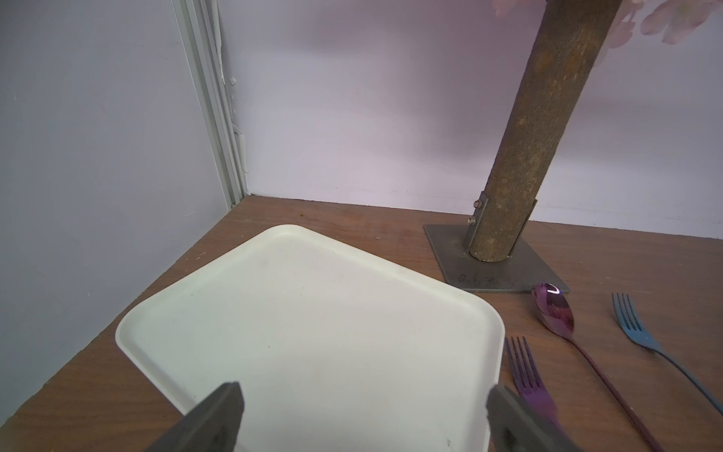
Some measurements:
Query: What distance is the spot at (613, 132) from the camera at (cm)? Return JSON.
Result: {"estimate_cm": 41.8}
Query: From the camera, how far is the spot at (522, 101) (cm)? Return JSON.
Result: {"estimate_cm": 25.4}
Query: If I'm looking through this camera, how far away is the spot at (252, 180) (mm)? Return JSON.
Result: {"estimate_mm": 514}
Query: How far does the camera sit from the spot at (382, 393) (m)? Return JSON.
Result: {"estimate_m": 0.212}
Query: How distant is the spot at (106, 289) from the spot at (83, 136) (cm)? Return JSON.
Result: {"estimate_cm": 14.5}
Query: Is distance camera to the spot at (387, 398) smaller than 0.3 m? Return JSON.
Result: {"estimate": true}
